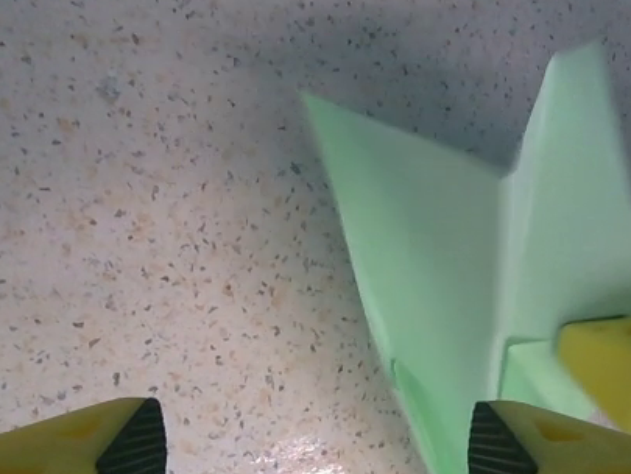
How far left or right of the fingertips is the green paper near (555, 265), in centimeters? Return JSON. Count right as positive.
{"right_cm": 8.3}
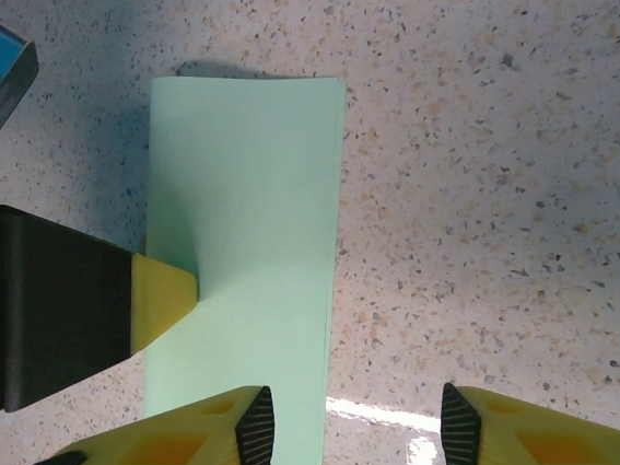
How far left or right of the fingertips is the thin mint-green creased paper sheet near (246, 151), in centimeters? Return JSON. Count right as positive.
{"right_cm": -4.8}
